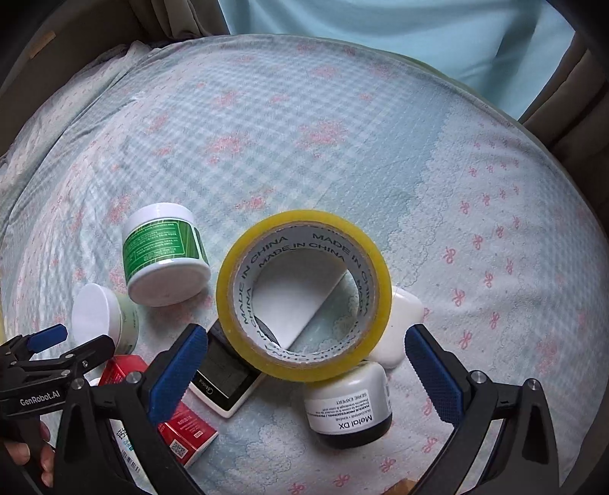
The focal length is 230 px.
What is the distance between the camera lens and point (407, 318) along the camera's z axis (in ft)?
0.503

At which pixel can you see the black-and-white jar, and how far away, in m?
[348, 407], 0.109 m

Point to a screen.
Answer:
(224, 384)

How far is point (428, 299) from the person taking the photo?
16.9cm

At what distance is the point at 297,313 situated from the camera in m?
0.160

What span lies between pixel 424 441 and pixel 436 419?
21mm

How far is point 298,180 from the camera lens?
210 mm

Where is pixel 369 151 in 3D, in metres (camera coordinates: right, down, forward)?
(0.066, -0.113, 0.218)

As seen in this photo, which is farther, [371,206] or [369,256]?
[371,206]

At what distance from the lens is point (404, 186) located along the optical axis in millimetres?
203

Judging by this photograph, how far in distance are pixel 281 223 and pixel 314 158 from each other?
0.120 m

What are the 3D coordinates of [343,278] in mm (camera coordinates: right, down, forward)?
(30, 14, 181)

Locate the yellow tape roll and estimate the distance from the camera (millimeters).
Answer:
[304,294], 163 millimeters

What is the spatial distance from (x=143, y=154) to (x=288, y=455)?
382 mm

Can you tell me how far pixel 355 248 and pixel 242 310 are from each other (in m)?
0.073

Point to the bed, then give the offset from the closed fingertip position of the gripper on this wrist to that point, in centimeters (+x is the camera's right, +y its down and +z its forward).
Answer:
(304, 125), offset (-0.2, -19.0, 10.5)

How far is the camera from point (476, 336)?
0.505ft

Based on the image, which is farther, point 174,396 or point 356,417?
point 356,417

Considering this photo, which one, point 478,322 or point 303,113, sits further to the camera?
point 303,113

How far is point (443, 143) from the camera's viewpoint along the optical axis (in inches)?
8.71

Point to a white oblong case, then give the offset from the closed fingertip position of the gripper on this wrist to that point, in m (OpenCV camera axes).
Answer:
(400, 327), offset (0.066, 0.011, 0.023)

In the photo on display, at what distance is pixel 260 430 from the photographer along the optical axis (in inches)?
5.72
